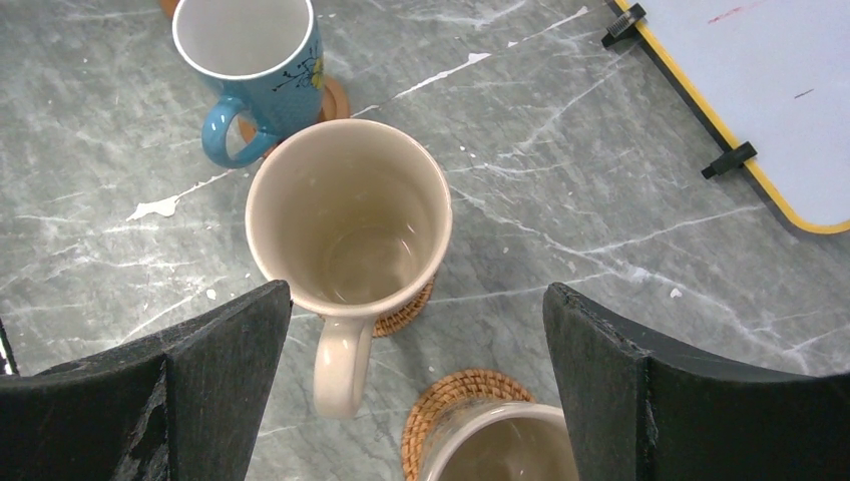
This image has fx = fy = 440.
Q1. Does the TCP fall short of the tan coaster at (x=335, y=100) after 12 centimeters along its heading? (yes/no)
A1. yes

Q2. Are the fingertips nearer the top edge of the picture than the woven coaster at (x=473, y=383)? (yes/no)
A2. yes

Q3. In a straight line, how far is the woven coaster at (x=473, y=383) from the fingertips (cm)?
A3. 19.0 centimeters

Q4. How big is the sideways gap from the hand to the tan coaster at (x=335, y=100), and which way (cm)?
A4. left by 7.7 centimeters

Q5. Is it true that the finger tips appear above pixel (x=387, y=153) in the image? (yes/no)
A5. no

